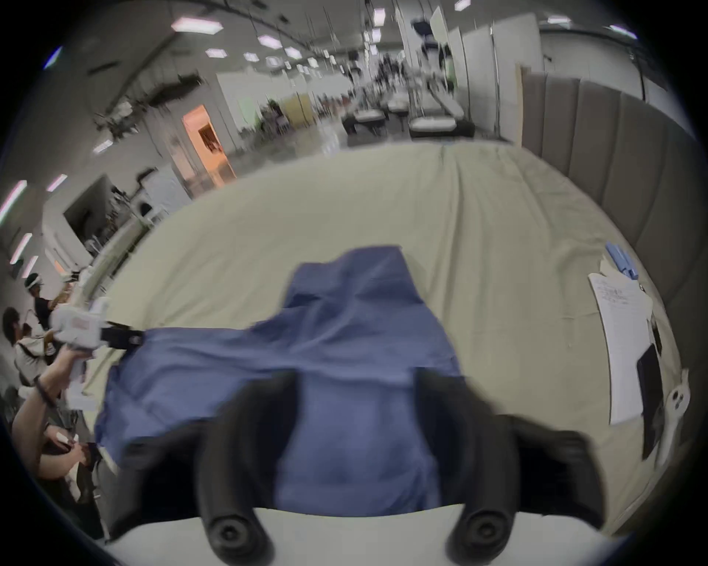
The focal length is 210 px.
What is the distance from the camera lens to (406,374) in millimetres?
170

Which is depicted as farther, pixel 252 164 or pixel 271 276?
pixel 252 164

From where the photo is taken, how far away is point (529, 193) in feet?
1.053

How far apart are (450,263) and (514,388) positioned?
0.169 metres

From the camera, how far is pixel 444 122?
158.5 cm

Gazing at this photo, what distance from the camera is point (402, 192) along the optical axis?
1.312 feet

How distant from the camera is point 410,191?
39.8cm

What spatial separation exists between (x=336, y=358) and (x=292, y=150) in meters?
4.543

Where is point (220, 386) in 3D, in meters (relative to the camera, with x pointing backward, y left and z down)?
(-0.195, 0.157, 0.122)

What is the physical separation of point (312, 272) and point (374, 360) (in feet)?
0.465

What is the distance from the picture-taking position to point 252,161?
13.512 ft

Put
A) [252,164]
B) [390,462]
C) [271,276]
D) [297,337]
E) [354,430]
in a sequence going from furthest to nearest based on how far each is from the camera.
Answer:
[252,164] > [271,276] > [297,337] > [354,430] > [390,462]

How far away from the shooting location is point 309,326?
227mm

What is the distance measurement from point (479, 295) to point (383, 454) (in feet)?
0.632

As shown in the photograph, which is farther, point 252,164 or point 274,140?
point 274,140

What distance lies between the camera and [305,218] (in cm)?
40.6

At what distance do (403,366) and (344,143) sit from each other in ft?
11.823

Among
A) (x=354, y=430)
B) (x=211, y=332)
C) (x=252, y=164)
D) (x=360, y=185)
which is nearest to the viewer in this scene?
(x=354, y=430)

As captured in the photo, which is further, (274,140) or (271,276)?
(274,140)

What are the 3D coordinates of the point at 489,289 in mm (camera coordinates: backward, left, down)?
(-216, -160, 7)

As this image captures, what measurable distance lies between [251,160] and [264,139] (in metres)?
1.997

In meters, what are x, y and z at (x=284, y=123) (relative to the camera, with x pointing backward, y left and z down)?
(-5.386, 2.282, -5.267)

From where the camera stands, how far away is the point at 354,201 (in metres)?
0.410
